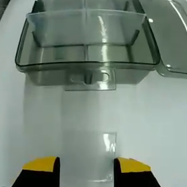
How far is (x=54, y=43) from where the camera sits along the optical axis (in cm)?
15.3

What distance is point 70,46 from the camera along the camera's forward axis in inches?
6.09

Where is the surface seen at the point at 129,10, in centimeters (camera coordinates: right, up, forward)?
(4.7, 10.5, 15.2)

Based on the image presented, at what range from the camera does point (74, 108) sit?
134 millimetres

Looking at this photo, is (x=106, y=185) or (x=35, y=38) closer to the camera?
(x=106, y=185)

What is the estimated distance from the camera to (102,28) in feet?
0.440

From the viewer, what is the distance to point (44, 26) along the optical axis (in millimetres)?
123

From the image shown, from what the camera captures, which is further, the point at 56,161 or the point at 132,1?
the point at 132,1

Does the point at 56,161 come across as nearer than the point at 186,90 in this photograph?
Yes

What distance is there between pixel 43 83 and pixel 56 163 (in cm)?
7.8

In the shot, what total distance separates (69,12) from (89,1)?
102 millimetres

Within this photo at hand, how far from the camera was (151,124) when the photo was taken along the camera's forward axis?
0.440ft

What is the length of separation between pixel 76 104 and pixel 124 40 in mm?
92

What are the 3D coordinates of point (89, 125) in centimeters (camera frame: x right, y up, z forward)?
(-0.4, -3.0, 13.1)

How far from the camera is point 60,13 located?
0.358ft

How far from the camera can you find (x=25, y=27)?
0.106m

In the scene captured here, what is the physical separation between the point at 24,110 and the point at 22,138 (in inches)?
1.15

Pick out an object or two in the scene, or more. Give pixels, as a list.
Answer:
- clear divider [108,146]
